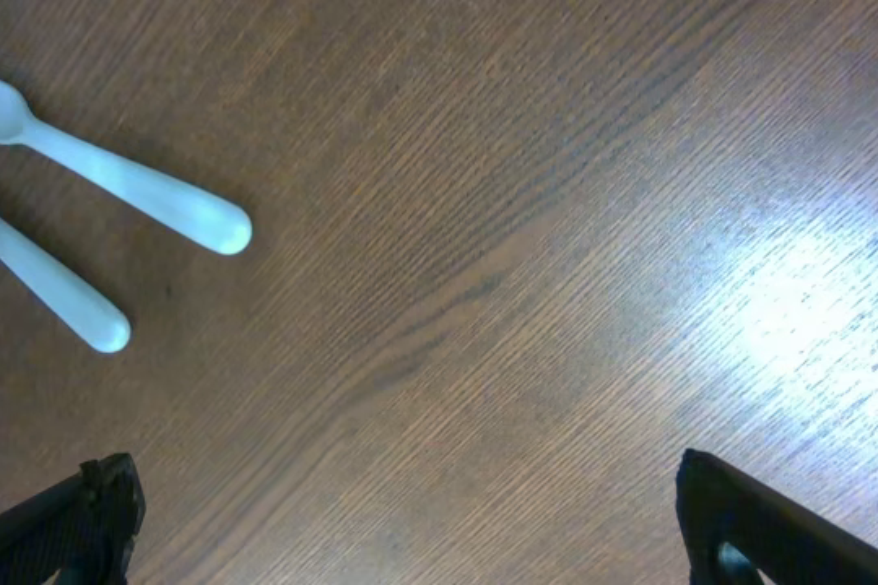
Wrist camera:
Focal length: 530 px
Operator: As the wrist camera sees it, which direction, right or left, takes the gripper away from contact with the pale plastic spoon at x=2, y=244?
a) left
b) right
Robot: b
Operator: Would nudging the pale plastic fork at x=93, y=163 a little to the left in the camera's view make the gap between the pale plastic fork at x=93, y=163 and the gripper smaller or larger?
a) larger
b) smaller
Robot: a
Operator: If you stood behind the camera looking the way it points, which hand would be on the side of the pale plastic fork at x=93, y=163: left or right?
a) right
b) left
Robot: b
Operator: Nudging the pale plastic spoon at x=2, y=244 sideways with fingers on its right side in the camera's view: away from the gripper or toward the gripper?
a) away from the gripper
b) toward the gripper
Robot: a
